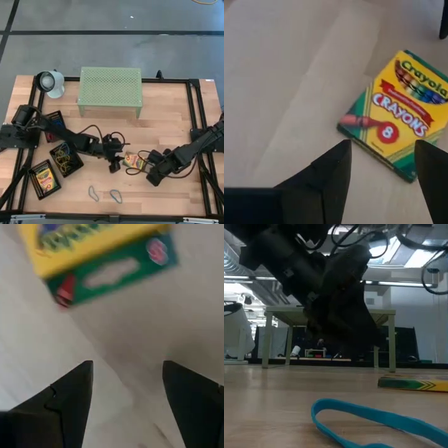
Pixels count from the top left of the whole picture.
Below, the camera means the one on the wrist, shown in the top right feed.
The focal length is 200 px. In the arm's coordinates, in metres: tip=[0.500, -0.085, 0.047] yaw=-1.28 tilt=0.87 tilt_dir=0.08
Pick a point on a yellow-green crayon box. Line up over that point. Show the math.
Yellow-green crayon box: pixel (401, 113)
Spot straight below the gripper: (362, 169)
Offset right in the image ≈ 0.027 m
Offset up in the image ≈ 0.041 m
Image right, in the arm's axes = (cos(yaw), sin(yaw)) = (cos(-1.28), sin(-1.28)) = (0.287, -0.958)
Image up, in the arm's axes = (-sin(yaw), cos(yaw)) = (0.958, 0.287)
Move = offset right * image right + offset up * image up = 0.027 * (0.287, -0.958) + 0.041 * (0.958, 0.287) = (0.047, -0.014) m
Target = tip + move = (0.500, -0.085) + (0.047, -0.014) = (0.547, -0.099) m
Distance to move = sqrt(0.047^2 + (-0.014)^2) = 0.049 m
Lined up already (within 0.02 m)? 0.049 >= 0.02, so no
